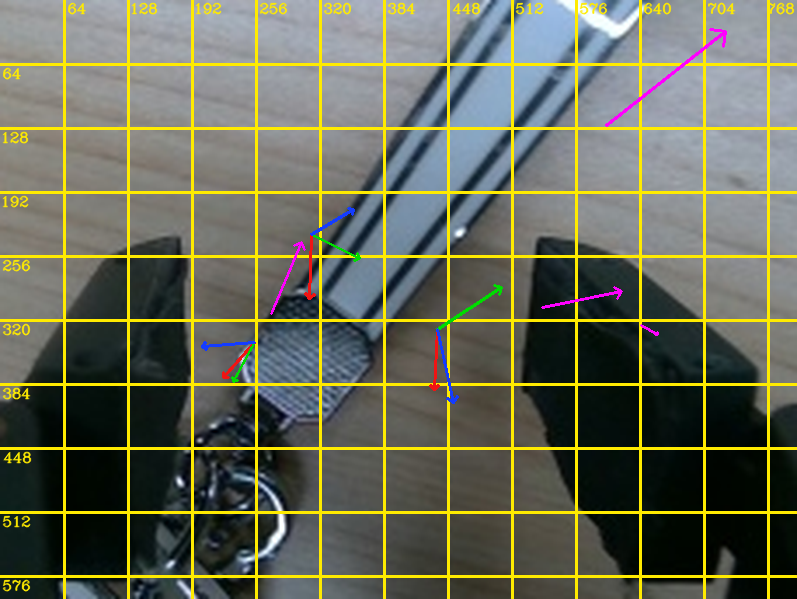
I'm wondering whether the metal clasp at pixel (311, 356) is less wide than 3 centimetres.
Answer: Yes
